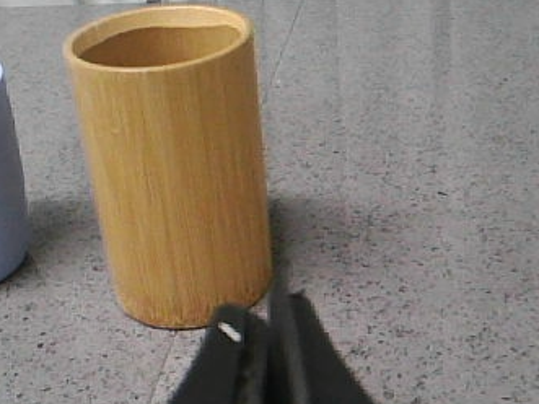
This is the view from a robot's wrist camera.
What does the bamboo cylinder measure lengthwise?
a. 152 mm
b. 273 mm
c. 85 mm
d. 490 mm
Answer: a
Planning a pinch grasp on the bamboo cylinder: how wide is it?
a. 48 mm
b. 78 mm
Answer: b
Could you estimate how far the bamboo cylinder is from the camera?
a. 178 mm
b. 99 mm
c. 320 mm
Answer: c
